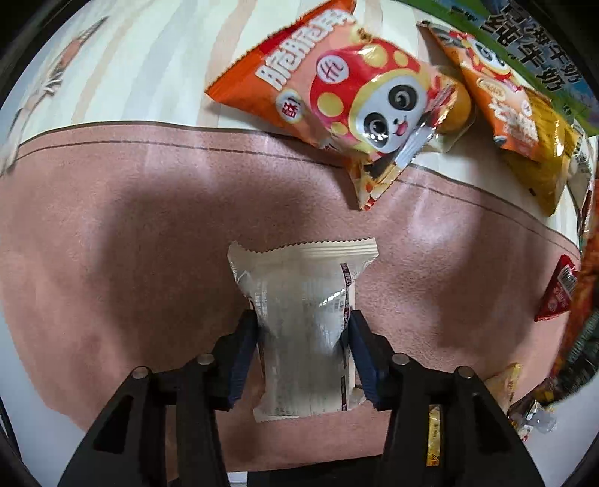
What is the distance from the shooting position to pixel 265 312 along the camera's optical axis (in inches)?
3.86

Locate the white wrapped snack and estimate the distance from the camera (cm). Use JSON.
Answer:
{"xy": [303, 322], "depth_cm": 9.8}

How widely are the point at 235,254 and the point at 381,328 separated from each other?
0.101 metres

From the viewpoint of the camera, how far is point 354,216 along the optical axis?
0.428 feet

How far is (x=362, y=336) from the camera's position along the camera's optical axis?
0.088 meters

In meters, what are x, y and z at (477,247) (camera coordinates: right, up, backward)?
(0.135, 0.004, -0.141)

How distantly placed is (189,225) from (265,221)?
0.046m

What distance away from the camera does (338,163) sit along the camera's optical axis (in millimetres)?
127

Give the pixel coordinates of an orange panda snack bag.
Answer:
(337, 94)

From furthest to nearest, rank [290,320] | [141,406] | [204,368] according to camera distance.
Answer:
[290,320]
[204,368]
[141,406]

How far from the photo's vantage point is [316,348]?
101mm

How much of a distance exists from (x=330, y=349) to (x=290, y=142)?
0.113 m

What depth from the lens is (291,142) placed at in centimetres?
12.4

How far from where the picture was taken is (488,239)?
14.1cm

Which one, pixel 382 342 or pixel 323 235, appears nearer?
pixel 382 342

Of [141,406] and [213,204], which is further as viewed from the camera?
[213,204]

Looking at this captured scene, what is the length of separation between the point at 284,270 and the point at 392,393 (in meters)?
0.069

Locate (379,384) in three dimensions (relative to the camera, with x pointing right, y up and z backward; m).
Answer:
(0.027, -0.046, -0.068)

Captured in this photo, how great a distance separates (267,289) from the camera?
9.8 cm
